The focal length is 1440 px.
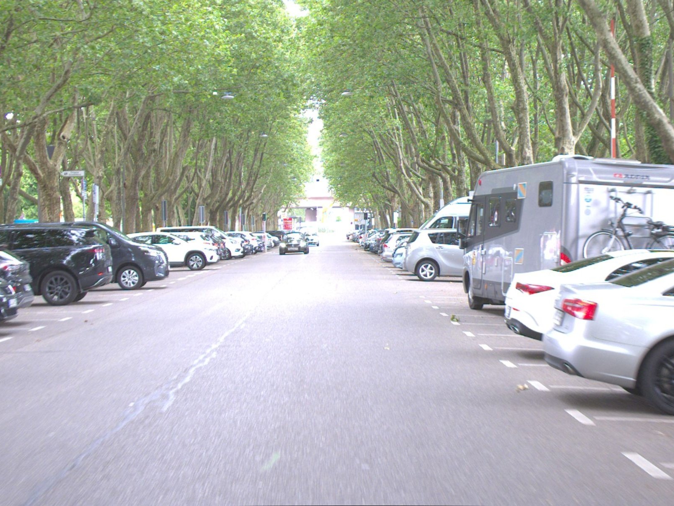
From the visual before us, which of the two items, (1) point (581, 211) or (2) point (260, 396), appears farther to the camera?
(1) point (581, 211)

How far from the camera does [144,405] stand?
42.5ft

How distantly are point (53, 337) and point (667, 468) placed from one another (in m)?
14.0

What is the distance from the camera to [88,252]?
32398 millimetres

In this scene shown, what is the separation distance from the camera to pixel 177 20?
4967cm

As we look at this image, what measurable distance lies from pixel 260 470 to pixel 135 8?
34.8 metres

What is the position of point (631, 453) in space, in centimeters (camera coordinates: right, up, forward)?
(208, -141, 1019)

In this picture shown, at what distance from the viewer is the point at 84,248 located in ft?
106

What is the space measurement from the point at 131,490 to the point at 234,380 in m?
6.51

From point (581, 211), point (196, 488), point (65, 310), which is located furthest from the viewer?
point (65, 310)

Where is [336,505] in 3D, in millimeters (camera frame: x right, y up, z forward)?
(-2, -1422, 8193)

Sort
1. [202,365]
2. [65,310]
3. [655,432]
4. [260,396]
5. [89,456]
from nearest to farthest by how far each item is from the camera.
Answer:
[89,456] < [655,432] < [260,396] < [202,365] < [65,310]

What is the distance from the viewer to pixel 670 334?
1229 cm

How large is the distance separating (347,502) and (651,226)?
1565cm

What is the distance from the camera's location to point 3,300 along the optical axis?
22.5 metres

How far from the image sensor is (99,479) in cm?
888

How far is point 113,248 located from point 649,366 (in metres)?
21.7

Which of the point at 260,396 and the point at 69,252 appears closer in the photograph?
the point at 260,396

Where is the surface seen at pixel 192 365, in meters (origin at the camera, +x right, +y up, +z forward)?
(-1.68, -1.31, 16.85)

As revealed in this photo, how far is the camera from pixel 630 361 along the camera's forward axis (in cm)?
1229

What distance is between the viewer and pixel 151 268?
4003 centimetres

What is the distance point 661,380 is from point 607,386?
45 cm

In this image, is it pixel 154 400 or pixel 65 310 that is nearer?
pixel 154 400
